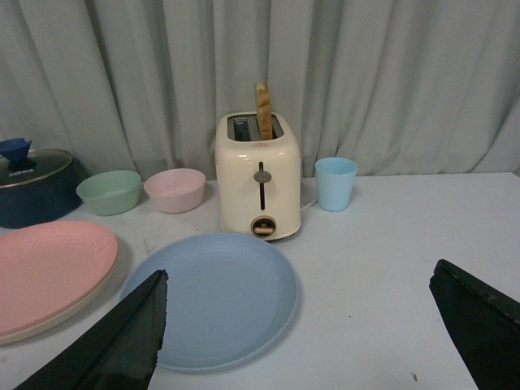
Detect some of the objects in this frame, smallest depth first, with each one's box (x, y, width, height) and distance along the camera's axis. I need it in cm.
- blue plate: [121, 233, 178, 138], 43.1 cm
- cream toaster: [215, 112, 86, 128], 44.6 cm
- pink plate: [0, 221, 118, 123], 47.7 cm
- dark blue pot: [0, 150, 88, 78], 56.5 cm
- light blue cup: [315, 157, 43, 54], 56.9 cm
- grey curtain: [0, 0, 520, 179], 61.0 cm
- green bowl: [76, 171, 65, 44], 67.3 cm
- pink bowl: [144, 168, 62, 46], 68.0 cm

